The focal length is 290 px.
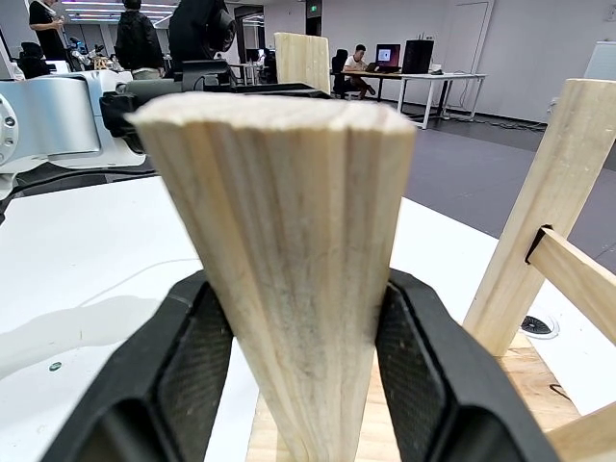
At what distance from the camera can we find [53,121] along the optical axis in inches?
7.09

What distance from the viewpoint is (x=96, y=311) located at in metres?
0.319

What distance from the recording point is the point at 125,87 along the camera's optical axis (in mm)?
193

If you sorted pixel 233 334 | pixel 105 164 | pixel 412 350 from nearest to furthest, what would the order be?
pixel 412 350 < pixel 233 334 < pixel 105 164

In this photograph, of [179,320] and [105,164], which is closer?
[179,320]

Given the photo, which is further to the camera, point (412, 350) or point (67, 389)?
point (67, 389)

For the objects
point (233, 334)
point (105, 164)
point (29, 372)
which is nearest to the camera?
point (233, 334)

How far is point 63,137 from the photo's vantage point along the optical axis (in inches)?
7.28

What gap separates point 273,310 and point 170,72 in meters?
0.197

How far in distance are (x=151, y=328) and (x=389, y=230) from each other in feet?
0.176

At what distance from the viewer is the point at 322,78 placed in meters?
0.202

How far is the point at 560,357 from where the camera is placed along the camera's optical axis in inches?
10.66

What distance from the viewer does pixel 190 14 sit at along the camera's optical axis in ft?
0.602

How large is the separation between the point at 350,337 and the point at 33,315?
1.275 ft

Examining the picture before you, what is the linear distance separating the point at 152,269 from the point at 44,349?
0.136 meters

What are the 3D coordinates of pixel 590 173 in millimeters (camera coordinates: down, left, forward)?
(-46, -173, 177)

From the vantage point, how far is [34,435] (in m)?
0.211

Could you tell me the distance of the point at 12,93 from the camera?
0.561ft

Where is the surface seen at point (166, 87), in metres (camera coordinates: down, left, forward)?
(-0.105, 0.092, 0.191)

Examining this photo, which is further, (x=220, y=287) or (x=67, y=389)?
(x=67, y=389)

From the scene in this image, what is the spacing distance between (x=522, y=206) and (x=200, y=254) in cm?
22.4

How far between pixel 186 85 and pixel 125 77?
0.176 ft

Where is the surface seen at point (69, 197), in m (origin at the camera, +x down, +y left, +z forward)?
(-0.099, 0.462, 0.569)
